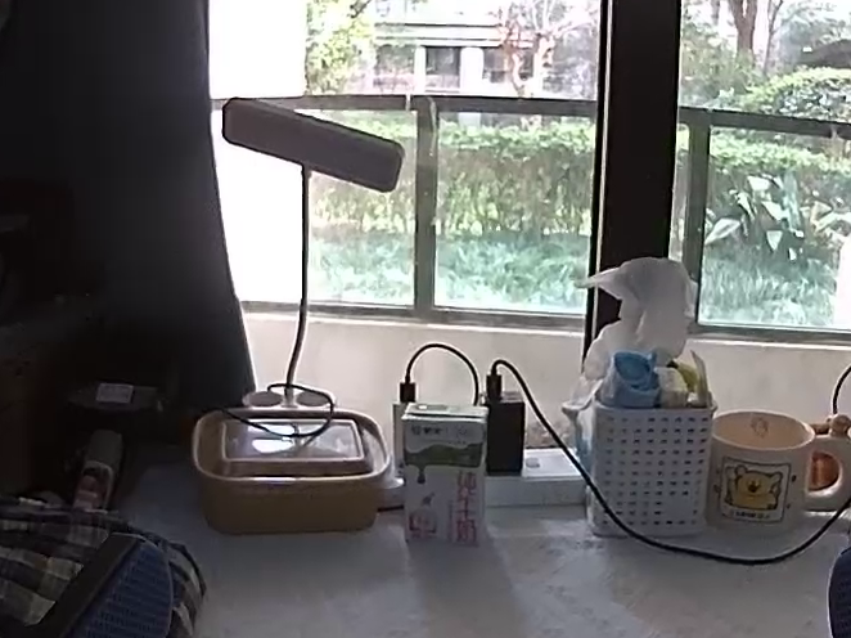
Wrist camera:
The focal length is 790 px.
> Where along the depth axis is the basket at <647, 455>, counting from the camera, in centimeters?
61.3
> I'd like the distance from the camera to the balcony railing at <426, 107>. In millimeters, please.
2102
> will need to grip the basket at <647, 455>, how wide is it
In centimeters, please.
9.7
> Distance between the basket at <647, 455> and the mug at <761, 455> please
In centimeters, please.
9.6
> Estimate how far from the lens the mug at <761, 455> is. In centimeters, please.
61.4
